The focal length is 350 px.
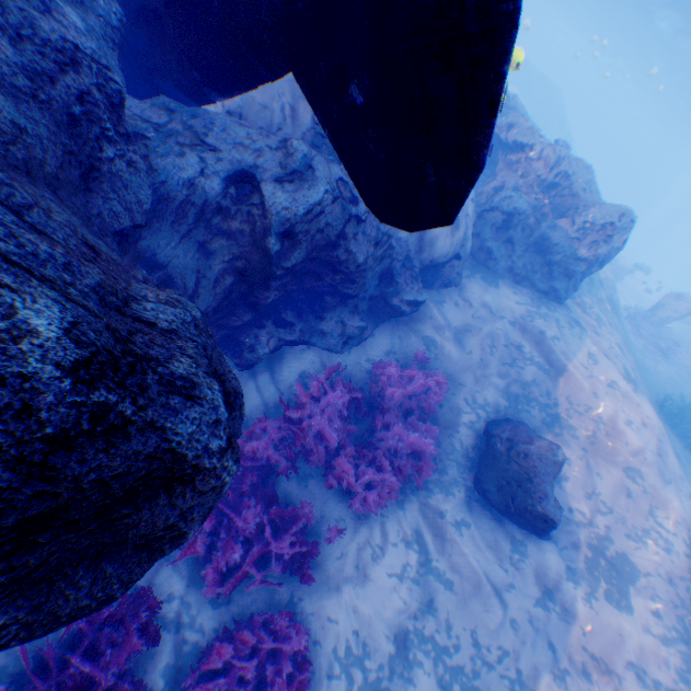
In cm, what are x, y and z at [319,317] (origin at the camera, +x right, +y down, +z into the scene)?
(-57, -62, 765)

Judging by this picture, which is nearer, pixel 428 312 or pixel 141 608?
pixel 141 608

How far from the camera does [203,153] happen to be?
175 inches

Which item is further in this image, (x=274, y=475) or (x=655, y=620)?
(x=655, y=620)

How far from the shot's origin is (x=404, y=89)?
208 centimetres

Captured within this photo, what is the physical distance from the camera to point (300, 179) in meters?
4.82

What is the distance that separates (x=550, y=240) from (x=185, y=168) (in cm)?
993

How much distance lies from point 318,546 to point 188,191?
5629 millimetres

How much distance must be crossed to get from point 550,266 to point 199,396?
11.2 metres

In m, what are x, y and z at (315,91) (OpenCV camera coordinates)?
(-0.23, -2.01, 2.77)

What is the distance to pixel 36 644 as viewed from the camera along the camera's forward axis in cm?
348

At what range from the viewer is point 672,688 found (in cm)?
606

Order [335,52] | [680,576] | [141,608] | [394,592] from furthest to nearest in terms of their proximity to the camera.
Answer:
[680,576], [394,592], [141,608], [335,52]

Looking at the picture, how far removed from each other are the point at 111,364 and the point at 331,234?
4.21m

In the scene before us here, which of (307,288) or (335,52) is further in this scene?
(307,288)

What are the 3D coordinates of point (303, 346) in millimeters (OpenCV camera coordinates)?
(-895, 22, 7561)

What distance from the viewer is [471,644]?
5.84 m

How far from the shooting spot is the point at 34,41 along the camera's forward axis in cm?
276

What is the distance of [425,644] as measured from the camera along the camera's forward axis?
563cm

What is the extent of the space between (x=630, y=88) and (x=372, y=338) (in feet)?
218

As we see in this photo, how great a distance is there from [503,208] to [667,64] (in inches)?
1581

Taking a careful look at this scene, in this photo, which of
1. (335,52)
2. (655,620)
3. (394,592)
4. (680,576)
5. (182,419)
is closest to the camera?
(182,419)

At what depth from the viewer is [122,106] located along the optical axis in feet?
11.6
